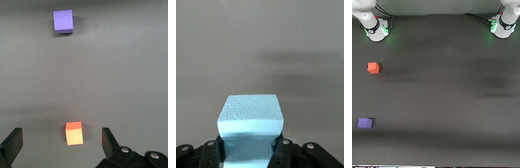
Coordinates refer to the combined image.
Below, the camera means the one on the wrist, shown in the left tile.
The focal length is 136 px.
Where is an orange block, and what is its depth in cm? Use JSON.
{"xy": [73, 133], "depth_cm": 51.1}
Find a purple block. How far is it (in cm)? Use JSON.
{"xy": [63, 21], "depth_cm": 44.4}
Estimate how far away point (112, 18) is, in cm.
49.0
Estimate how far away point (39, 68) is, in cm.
53.1
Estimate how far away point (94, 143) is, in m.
0.575
